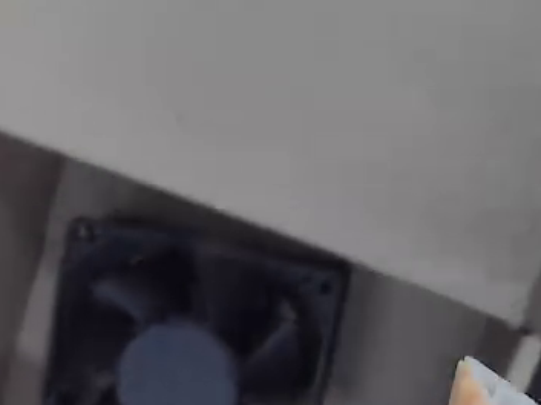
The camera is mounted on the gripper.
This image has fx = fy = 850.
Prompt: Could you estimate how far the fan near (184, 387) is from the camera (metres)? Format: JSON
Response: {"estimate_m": 0.268}

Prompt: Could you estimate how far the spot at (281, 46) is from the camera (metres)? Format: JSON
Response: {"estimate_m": 0.183}

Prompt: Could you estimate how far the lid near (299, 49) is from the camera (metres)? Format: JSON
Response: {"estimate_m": 0.182}

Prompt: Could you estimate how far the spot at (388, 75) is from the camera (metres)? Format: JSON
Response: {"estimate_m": 0.179}

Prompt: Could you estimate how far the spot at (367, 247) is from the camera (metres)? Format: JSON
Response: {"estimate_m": 0.194}

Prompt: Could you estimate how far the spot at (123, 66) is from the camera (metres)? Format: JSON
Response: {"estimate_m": 0.195}

